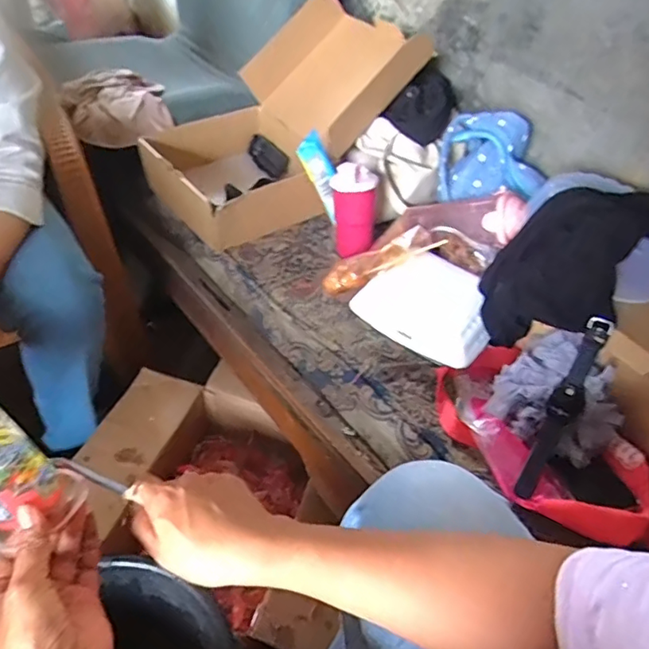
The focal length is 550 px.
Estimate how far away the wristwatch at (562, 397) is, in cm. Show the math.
Edge pixels: (609, 320), (518, 496)
Actual size: about 23.3 cm
Size in pixels = sqrt((609 - 518)^2 + (496 - 320)^2) = 198 px
Depth = focal length * actual size / size in pixels = 550 * 23.3 / 198 = 64.7 cm
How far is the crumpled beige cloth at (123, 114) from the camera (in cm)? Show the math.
Edge pixels: (62, 107), (168, 108)
Actual size: about 19.9 cm
Size in pixels = sqrt((168 - 62)^2 + (108 - 107)^2) = 106 px
Depth = focal length * actual size / size in pixels = 550 * 19.9 / 106 = 103.3 cm
